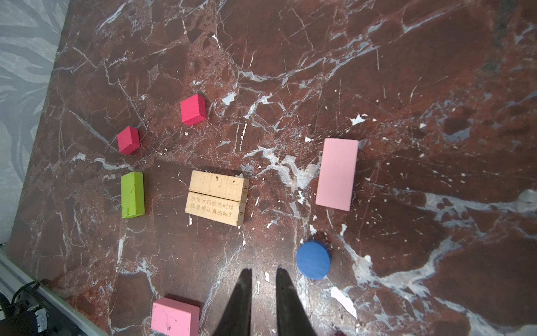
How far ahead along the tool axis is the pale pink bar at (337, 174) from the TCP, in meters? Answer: around 0.090 meters
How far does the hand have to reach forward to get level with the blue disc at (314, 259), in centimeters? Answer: around 5.6 centimeters
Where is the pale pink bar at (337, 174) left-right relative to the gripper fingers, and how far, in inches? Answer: right 2.8 inches
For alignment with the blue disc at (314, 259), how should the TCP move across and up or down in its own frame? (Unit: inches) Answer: right 1.9 inches and down 2.2 inches
